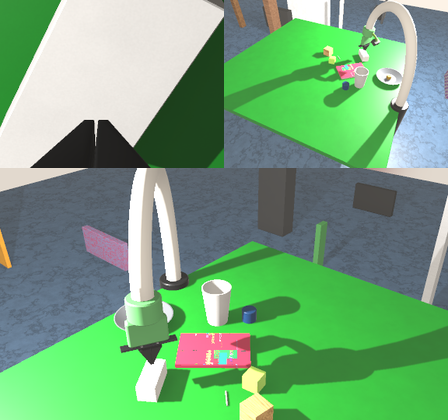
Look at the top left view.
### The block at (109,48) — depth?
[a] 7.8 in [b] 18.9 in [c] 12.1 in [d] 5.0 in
d

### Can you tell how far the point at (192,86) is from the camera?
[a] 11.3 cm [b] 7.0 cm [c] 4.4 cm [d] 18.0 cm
d

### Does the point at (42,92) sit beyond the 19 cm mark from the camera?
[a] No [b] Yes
a

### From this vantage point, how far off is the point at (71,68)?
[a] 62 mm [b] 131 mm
b

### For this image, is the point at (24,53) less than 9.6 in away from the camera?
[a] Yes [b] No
a

